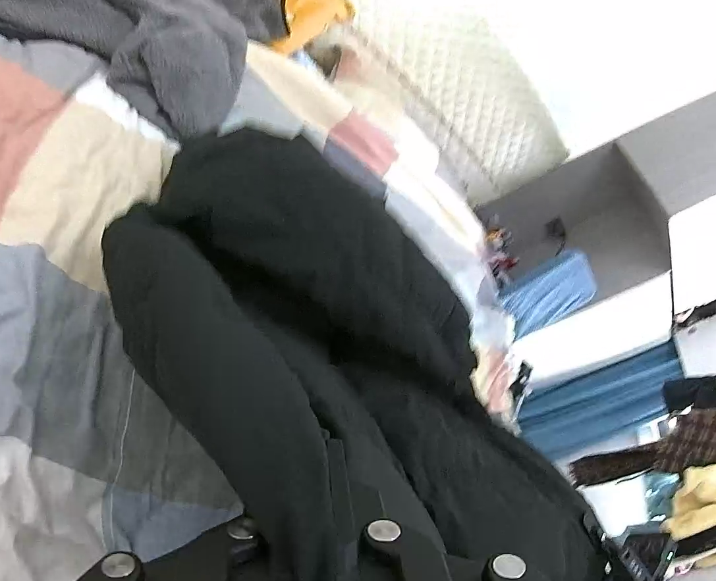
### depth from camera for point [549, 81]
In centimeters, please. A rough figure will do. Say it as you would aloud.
one hundred twenty-six centimetres

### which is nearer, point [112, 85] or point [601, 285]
point [112, 85]

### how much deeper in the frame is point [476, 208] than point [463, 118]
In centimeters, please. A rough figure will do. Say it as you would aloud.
thirty-five centimetres

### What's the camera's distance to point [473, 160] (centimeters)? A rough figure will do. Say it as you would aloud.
one hundred forty-six centimetres

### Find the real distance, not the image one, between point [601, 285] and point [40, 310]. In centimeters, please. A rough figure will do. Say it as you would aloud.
one hundred eighty-four centimetres

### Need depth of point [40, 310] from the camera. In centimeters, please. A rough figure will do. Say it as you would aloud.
twenty-five centimetres

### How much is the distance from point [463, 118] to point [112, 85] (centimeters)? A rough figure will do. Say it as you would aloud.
one hundred eighteen centimetres

